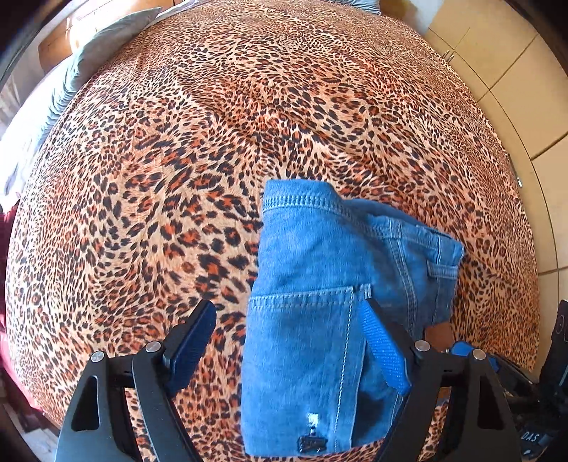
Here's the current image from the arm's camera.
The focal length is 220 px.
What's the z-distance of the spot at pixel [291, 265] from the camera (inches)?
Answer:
4.9 in
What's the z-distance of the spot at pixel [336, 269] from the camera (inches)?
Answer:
4.8 in
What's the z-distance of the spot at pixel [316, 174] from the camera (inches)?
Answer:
8.7 in
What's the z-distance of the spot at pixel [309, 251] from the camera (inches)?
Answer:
4.9 in
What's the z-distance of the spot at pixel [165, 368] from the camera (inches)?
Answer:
2.4 in
